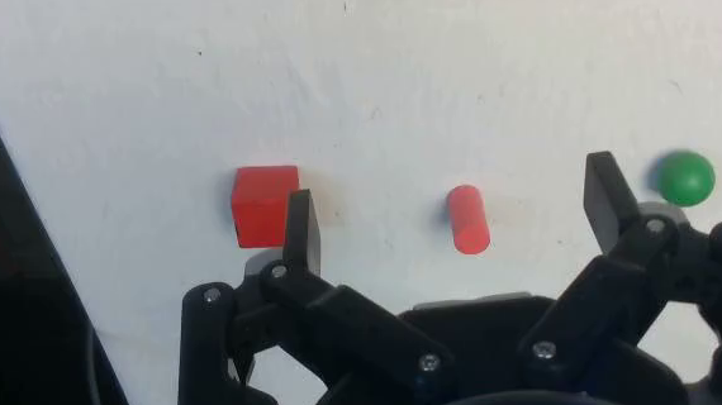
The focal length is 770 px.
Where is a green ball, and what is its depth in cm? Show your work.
Location: (684, 171)
Opposite edges: (682, 151), (690, 205)
Size in pixels = √((690 − 682)² + (205 − 151)²) = 55 px
Physical size ≈ 4.4 cm
Distance = focal length × physical size ÷ size in pixels = 770 × 4.4 ÷ 55 = 61.6 cm
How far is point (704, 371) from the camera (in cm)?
79.8
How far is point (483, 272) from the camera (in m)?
0.714
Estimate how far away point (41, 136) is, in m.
0.627
